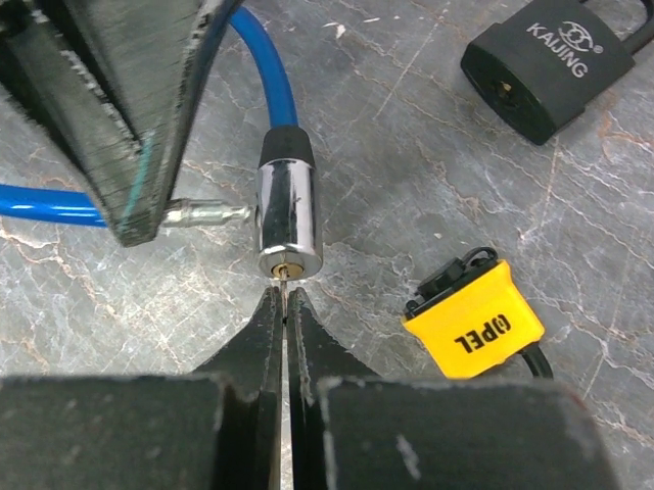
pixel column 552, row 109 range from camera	19.4 centimeters.
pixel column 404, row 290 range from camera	21.4 centimeters.
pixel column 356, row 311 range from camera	21.5 centimeters.
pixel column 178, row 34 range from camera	11.8 centimeters.
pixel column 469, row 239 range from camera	21.6 centimeters.
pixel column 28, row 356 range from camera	22.5 centimeters.
